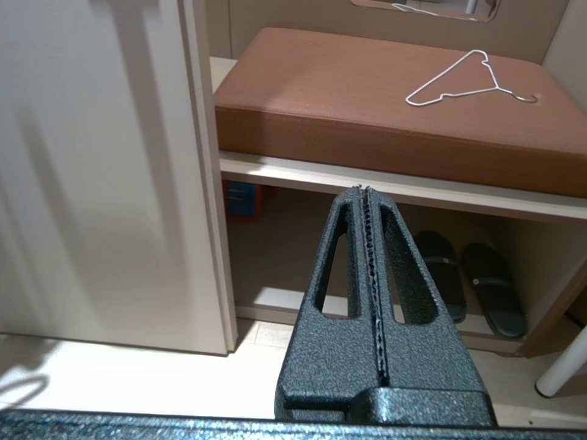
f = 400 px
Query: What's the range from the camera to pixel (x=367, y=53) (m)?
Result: 0.861
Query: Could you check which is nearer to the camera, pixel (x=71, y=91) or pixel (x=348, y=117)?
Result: pixel (x=71, y=91)
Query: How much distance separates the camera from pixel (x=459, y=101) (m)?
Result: 0.702
